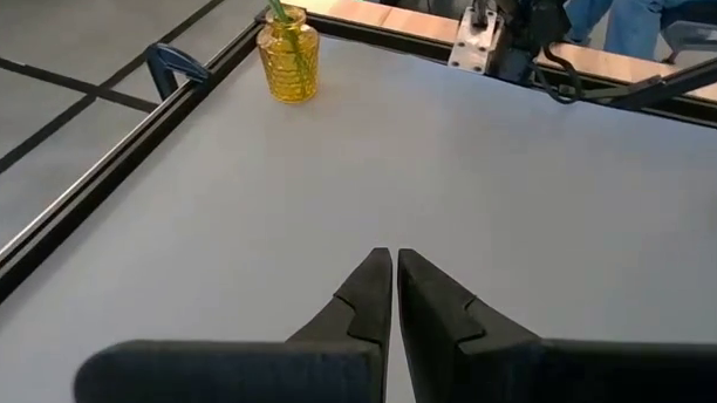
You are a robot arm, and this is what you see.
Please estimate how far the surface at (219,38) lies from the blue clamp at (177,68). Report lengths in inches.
Approx. 78.4 inches.

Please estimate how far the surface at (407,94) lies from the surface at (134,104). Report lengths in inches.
Approx. 70.3 inches.

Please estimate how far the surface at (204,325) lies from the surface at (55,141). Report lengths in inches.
Approx. 72.5 inches.

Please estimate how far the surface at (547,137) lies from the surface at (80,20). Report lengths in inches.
Approx. 111.1 inches.

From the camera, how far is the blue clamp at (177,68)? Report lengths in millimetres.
Approx. 475 millimetres.

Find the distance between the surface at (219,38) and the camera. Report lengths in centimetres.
Approx. 220.9 centimetres.

